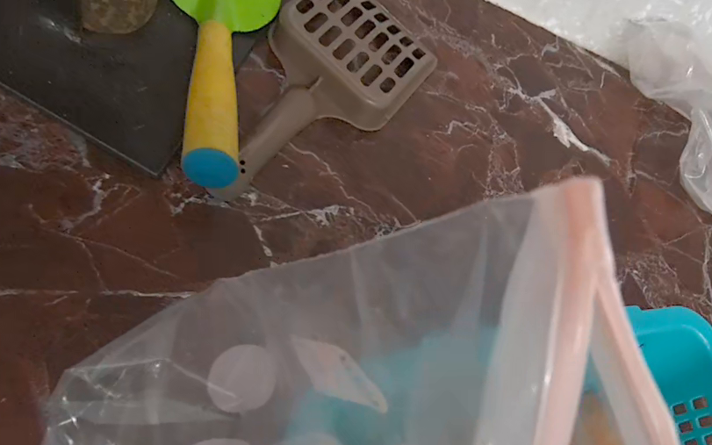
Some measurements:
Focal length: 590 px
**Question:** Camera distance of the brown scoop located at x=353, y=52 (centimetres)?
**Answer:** 40.8 cm or so.

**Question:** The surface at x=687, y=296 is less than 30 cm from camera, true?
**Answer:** no

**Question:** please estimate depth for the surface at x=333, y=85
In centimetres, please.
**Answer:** Maybe 40.2 cm.

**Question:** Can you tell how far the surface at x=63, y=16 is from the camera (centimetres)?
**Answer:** It's roughly 36.1 cm from the lens.

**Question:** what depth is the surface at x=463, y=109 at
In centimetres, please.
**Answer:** It's 45.9 cm away.

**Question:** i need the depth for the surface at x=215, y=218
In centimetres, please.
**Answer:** It's 35.2 cm away.

